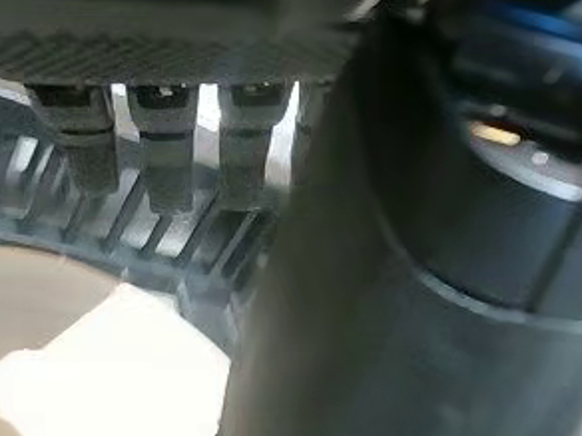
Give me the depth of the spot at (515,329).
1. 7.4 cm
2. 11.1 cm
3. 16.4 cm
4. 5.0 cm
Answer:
4.
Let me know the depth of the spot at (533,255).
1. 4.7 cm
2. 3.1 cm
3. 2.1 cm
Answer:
1.
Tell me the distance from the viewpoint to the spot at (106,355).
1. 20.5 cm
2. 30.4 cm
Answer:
1.
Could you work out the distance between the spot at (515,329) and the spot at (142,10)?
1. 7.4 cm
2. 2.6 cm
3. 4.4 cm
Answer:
3.
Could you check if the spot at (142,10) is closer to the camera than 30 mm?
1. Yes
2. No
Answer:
2.
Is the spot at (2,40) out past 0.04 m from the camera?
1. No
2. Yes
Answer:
2.
